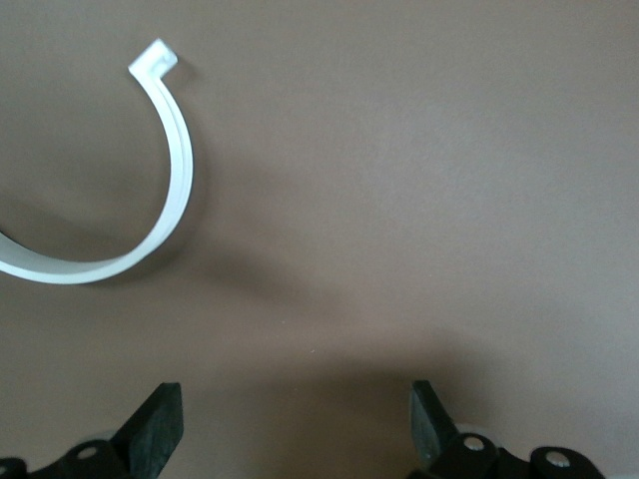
TCP line-up move for the white curved strip at pixel (181, 169): Left by 7.8cm / up by 10.2cm.
remaining stroke from fingertips to the white curved strip at pixel (181, 169): 8.5cm.
